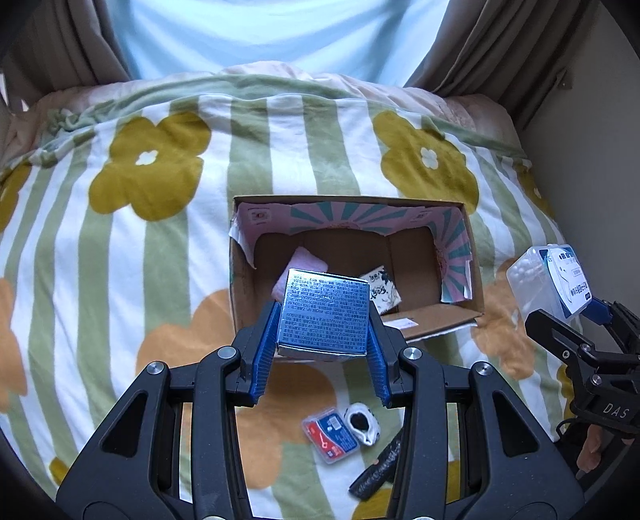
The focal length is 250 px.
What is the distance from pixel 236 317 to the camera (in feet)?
0.76

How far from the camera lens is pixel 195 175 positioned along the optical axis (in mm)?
349

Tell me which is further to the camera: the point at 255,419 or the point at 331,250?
the point at 331,250

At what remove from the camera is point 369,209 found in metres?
0.31

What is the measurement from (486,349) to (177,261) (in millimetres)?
561

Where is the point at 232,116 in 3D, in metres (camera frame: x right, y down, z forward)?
(-0.170, -0.251, 0.408)

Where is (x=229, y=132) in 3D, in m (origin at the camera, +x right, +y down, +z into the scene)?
(-0.173, -0.217, 0.412)

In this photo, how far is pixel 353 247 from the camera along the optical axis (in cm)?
37.3

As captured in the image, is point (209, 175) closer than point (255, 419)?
No

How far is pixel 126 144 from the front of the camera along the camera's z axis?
0.36 metres

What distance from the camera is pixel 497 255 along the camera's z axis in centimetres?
41.4

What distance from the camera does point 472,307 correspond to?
0.30 metres

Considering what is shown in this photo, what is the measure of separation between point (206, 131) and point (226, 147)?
0.216 feet

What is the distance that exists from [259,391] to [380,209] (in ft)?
0.90

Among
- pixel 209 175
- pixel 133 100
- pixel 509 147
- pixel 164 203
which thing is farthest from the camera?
pixel 509 147

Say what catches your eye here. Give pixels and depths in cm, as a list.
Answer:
- blue box (324, 312): 9.7 cm
- small white patterned packet (381, 286): 34.8 cm
- cardboard box (472, 256): 30.4 cm

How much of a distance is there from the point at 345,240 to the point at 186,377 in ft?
1.06

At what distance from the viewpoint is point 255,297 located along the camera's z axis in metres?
0.32
